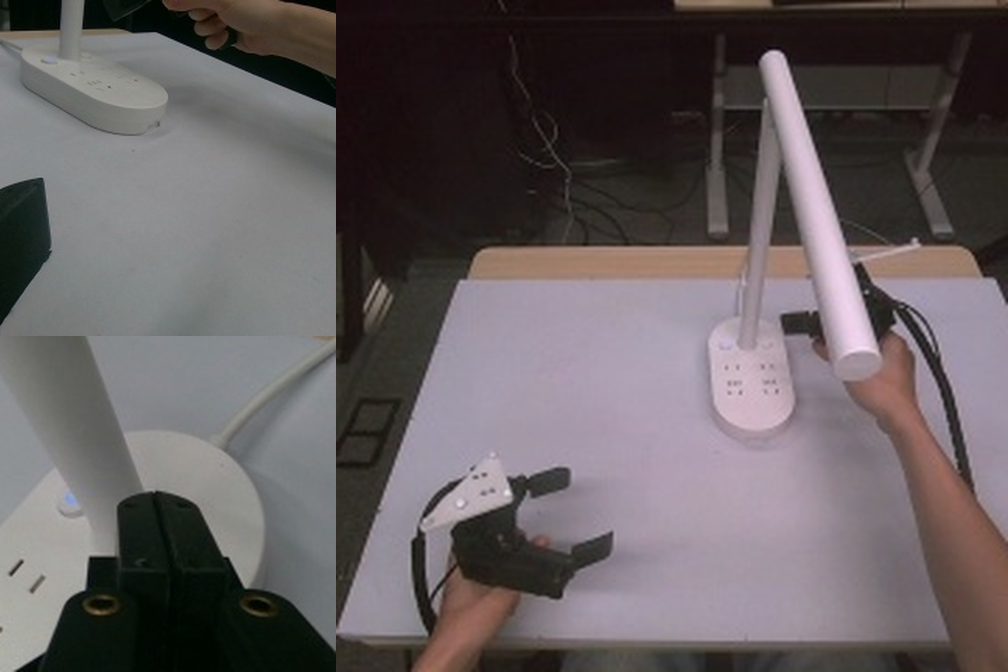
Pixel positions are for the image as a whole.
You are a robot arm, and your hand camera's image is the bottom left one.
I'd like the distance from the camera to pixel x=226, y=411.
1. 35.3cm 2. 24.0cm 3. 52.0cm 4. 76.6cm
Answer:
2
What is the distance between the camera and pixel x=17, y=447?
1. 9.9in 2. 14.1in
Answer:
1
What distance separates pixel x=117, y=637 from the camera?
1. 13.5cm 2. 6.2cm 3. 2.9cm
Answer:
2
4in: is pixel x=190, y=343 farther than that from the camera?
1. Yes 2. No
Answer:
1
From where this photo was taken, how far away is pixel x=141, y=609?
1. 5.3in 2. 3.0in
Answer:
2
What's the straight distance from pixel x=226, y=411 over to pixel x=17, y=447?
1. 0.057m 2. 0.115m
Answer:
2
